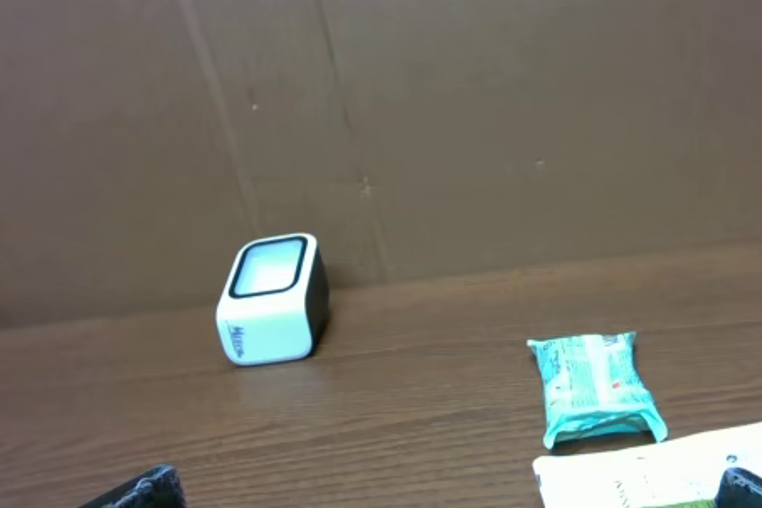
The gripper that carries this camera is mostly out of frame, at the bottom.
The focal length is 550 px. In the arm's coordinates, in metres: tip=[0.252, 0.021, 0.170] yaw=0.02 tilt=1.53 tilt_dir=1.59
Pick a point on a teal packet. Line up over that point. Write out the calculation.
Teal packet: at (597, 399)
Going straight down, the gripper lands: below the picture
Gap right in the picture ≈ 0.072 m
Gap up in the picture ≈ 0.222 m
Picture right, in the arm's axes = (cos(yaw), sin(yaw)) = (cos(0.02), sin(0.02)) = (1.000, 0.020)
Picture up, in the arm's axes = (-sin(yaw), cos(yaw)) = (-0.020, 1.000)
Move = gap right · picture right + gap up · picture up = 0.072 · (1.000, 0.020) + 0.222 · (-0.020, 1.000) = (0.068, 0.223) m
Target = tip + move = (0.252, 0.021) + (0.068, 0.223) = (0.320, 0.244) m
Distance to move = √(0.068² + 0.223²) = 0.233 m
Lined up before moving (within 0.02 m)? 0.233 ≥ 0.02, so no
